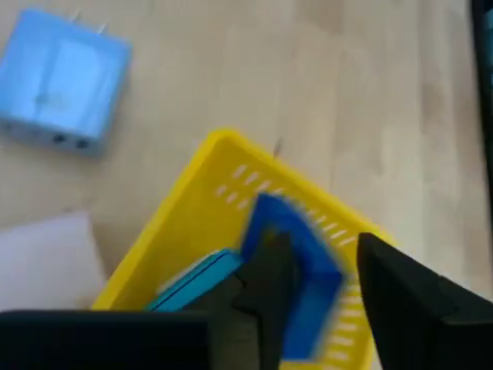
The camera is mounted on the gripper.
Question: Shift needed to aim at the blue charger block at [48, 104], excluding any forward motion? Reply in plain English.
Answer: Depth aside, aligning with the blue charger block at [48, 104] needs a move of 11.6 cm to the left and 4.1 cm up.

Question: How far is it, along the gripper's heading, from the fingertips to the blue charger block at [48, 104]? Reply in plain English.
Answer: The blue charger block at [48, 104] lies ahead of the gripper tips, along the gripper axis, by 5.0 cm.

